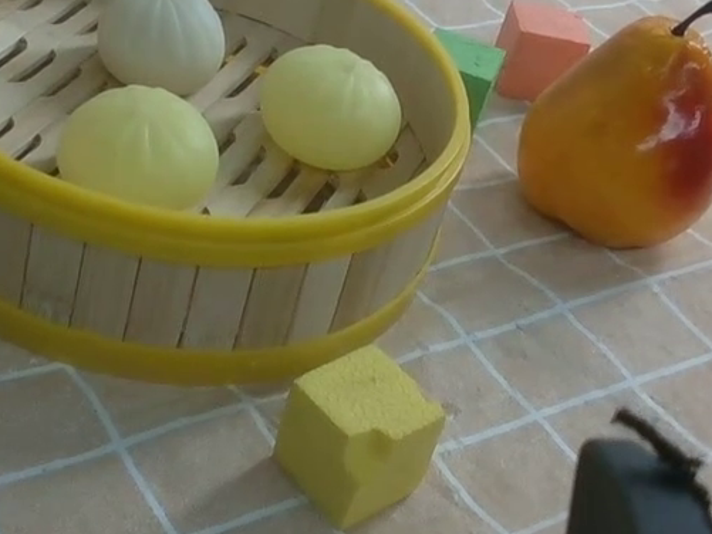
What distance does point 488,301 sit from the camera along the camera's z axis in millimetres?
514

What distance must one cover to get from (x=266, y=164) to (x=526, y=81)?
0.192 m

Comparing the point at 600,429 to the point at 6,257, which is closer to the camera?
the point at 6,257

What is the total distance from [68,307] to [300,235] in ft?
0.255

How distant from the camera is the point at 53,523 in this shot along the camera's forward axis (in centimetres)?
36.4

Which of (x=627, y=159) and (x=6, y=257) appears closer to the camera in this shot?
(x=6, y=257)

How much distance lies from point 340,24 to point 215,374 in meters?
0.189

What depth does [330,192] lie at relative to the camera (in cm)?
48.1

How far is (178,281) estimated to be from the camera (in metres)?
0.395

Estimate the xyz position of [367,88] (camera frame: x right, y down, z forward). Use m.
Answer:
(0.004, -0.067, 0.482)

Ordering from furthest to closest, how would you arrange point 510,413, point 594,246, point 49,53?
point 594,246, point 49,53, point 510,413

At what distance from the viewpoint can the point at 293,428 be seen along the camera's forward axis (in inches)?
15.68

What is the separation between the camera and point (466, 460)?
1.432 ft

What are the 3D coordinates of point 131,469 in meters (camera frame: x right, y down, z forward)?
(-0.068, 0.062, 0.388)

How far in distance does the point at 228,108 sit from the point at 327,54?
0.048 metres

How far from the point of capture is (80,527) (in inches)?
14.41

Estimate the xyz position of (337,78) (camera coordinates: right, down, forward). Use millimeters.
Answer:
(-7, -71, 480)

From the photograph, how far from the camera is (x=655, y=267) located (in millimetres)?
572

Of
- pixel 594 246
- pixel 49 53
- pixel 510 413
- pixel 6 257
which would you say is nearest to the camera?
pixel 6 257

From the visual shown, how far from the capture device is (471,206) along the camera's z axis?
562 millimetres

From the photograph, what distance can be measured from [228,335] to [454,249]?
0.480 ft

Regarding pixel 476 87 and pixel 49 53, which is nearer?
pixel 49 53

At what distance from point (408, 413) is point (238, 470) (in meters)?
0.057
